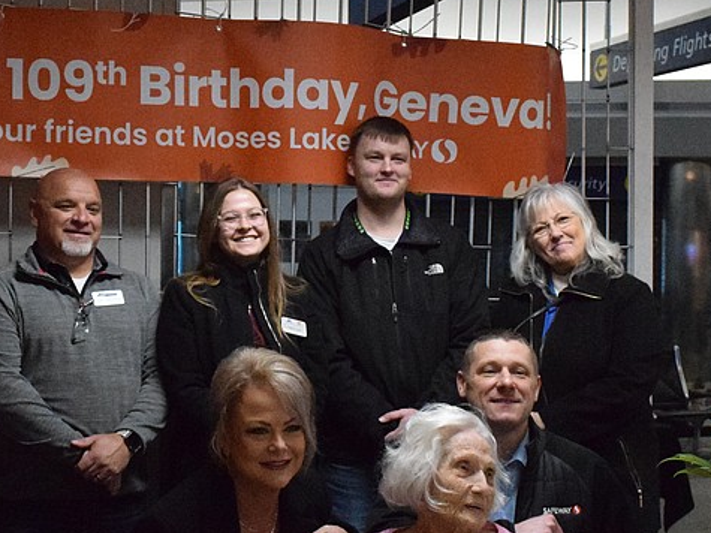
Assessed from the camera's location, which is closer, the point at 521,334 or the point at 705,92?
the point at 521,334

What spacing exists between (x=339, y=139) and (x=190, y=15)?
0.57 m

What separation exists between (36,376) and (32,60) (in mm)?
920

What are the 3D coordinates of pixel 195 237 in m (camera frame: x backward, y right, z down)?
(-3.95, -0.48, -0.09)

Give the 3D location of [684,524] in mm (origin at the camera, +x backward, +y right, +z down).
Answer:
(-7216, 1821, 1429)

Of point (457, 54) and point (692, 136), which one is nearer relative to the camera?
point (457, 54)

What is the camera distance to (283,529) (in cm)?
268

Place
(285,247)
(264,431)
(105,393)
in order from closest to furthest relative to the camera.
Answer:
(264,431) → (105,393) → (285,247)

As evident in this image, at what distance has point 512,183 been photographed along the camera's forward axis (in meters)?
4.23

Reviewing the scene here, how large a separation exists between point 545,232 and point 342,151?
0.69 metres

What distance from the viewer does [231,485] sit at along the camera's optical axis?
265cm

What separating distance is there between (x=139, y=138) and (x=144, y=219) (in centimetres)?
26

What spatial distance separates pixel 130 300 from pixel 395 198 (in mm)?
811

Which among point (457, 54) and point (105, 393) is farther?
point (457, 54)

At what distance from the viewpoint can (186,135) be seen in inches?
153

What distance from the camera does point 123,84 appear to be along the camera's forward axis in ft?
12.5

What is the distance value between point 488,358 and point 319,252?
2.63 ft

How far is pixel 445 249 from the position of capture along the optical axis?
12.4 ft

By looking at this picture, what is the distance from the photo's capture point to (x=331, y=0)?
4204 millimetres

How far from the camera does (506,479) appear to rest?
2.91 meters

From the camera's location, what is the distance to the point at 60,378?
11.3 ft

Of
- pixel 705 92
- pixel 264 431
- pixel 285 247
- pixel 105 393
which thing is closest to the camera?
pixel 264 431

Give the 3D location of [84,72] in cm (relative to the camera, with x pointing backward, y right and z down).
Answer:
(-379, -77, -55)
